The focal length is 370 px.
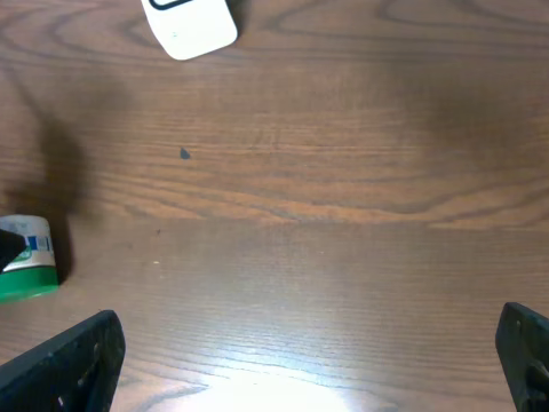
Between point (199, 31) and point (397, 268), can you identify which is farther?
point (199, 31)

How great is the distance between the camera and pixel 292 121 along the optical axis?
1.409ft

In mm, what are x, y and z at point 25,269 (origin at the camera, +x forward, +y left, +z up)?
(403, 257, -66)

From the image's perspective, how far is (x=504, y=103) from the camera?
0.381 metres

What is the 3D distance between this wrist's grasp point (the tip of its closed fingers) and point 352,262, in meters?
0.305

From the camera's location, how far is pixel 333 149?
0.414 meters

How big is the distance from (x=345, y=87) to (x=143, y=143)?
9.94 inches

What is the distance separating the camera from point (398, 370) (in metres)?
0.362

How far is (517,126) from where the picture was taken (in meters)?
0.375

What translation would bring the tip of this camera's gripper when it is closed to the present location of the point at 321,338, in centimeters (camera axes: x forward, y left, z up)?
(28.8, -4.3, -10.3)

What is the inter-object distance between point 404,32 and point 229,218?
29.5 cm

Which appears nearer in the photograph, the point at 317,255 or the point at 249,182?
the point at 317,255

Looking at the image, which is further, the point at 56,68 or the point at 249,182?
the point at 56,68

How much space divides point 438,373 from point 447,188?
0.187 m

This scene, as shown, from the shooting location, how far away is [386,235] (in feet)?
1.266

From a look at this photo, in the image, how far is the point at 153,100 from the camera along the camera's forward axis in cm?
47.2

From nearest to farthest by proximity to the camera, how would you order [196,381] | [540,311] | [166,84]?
1. [540,311]
2. [196,381]
3. [166,84]

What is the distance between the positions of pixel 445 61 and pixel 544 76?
10.6cm

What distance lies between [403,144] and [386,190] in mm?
55

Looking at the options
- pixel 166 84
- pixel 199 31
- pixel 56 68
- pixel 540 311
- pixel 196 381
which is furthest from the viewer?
pixel 56 68

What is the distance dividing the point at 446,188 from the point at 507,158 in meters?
0.071

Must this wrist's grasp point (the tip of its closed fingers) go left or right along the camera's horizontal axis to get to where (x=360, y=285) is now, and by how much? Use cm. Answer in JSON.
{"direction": "right", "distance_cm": 8.4}

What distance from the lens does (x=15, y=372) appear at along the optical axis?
0.231 feet

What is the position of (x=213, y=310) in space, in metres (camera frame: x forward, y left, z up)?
(0.412, 0.066, -0.114)

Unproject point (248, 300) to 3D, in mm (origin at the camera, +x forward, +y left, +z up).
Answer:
(405, 27, -102)

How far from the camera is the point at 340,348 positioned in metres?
0.377

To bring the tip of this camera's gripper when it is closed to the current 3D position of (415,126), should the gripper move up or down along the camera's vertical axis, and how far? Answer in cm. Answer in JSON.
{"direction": "up", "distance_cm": 12.2}
